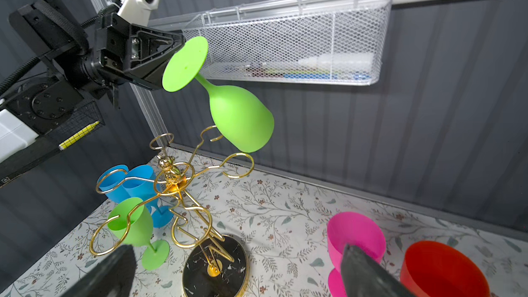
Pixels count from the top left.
Input: When swapping the red cup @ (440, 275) and the disc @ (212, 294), which object travels toward the left of the frame: the disc or the red cup?
Output: The red cup
Input: If a robot sorting these two by position mixed up its rule and ordered them left-to-right instead of right-to-left, which comes first, the disc or the red cup?
Output: The disc
